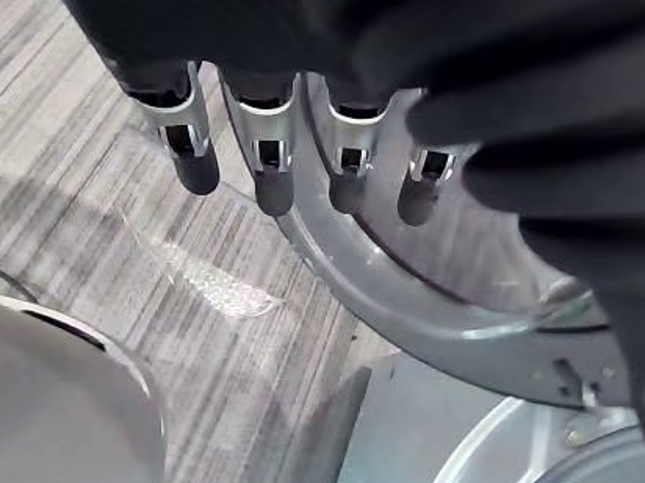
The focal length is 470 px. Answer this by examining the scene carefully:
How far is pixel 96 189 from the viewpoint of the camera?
23.52 inches

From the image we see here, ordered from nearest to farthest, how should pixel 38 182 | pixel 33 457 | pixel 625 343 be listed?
pixel 625 343 < pixel 33 457 < pixel 38 182

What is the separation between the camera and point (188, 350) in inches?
22.80

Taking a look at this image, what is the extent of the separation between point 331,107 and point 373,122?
15mm

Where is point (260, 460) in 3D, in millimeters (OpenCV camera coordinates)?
(-75, 268, 569)

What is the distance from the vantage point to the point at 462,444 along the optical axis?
0.41 metres

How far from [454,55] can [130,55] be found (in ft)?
0.23

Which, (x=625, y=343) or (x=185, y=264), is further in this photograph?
(x=185, y=264)

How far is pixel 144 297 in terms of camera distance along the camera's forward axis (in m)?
0.58

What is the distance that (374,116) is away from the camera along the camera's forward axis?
0.525ft

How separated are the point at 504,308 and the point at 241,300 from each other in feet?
1.44

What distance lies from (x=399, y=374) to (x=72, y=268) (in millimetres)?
403

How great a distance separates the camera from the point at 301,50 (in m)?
0.08

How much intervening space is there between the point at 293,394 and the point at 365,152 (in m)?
0.49

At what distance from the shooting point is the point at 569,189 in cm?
6.6

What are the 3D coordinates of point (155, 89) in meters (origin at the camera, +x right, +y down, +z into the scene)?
(-0.041, -0.037, 0.124)

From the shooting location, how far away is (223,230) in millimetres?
643

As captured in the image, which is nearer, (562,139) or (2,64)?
(562,139)

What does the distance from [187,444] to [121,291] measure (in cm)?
19.3

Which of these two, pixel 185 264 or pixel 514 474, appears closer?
pixel 514 474

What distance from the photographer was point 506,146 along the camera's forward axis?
0.07m

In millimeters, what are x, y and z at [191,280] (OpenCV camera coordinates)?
(-163, 50, 606)

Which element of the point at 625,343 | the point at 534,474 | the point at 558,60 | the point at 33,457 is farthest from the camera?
the point at 534,474
